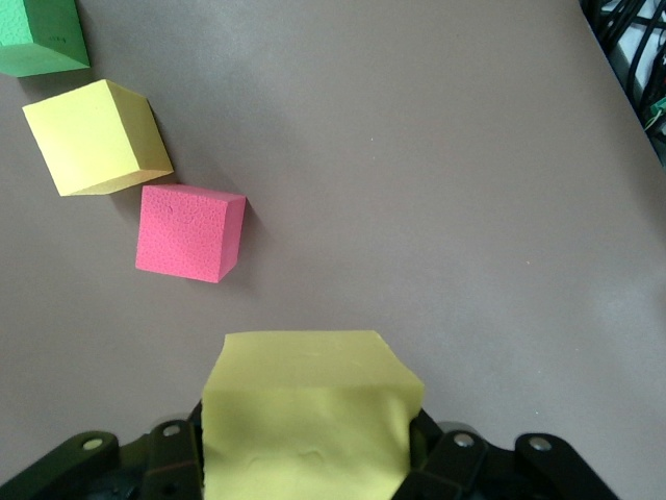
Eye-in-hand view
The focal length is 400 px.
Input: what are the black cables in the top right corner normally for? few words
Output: carrying power or data
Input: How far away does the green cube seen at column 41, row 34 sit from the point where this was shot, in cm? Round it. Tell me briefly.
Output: About 27cm.
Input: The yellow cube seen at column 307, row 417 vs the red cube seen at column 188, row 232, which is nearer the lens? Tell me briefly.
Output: The yellow cube.
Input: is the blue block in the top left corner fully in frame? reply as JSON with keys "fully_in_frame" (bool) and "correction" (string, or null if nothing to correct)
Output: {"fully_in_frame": false, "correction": "the block in the top left corner is green, not blue"}
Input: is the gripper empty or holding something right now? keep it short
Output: holding a yellow block
